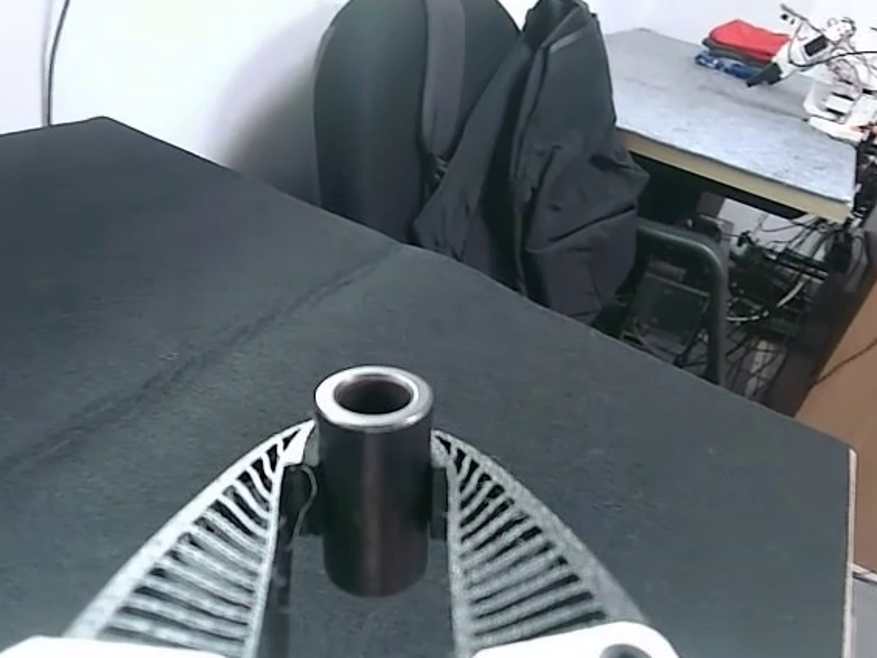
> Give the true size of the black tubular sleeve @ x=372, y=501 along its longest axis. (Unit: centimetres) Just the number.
4.2
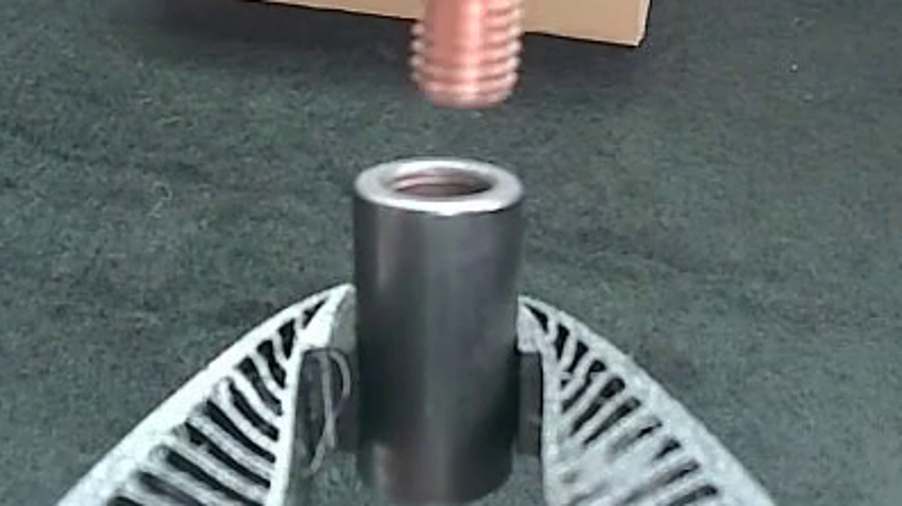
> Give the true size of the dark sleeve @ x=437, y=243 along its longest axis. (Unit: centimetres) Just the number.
4.0
